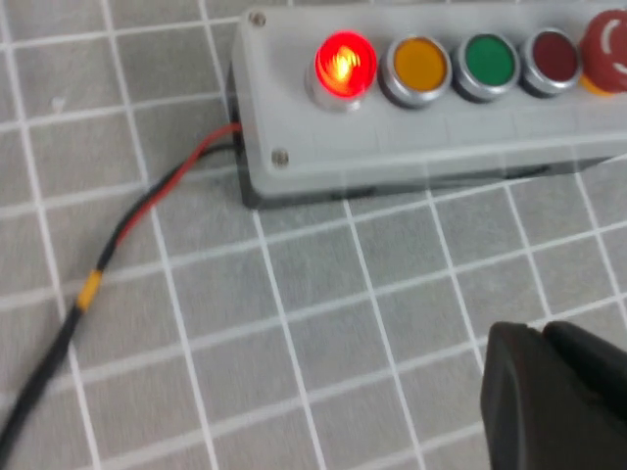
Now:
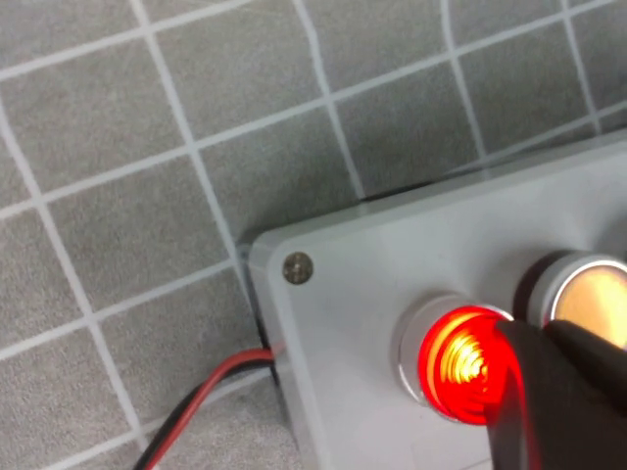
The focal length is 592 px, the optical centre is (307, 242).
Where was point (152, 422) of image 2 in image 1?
[156, 179]
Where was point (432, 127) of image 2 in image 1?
hidden
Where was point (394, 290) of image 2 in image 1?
[309, 43]
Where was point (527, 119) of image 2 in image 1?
hidden
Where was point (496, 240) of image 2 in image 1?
[369, 32]
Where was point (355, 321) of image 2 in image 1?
[286, 54]
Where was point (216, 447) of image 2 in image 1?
[195, 206]
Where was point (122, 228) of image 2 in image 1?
[157, 59]
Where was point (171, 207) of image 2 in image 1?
[189, 53]
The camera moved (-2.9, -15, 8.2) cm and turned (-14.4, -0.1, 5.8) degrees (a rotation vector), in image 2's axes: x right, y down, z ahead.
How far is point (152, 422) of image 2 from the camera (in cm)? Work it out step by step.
Match in image 1: (156, 179)
Lens distortion: small
Corrected for the turn = (156, 179) rotated by (14.4, 0.1, -5.8) degrees = (135, 38)
Parallax in y = 38 - 422 = -384 px
Pixels from centre = 38 - 242 = -204 px
Depth = (focal length × move down - pixels from centre × move ahead) / parallax = (592 × (-15) - (-204) × 8.2) / (-384) = (-8880 - (-1672.8)) / (-384) = -7207.2 / (-384) = 18.8 cm
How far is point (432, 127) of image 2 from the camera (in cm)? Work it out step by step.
Match in image 1: hidden, so can't triangulate
Estimated depth ≈ 20.7 cm
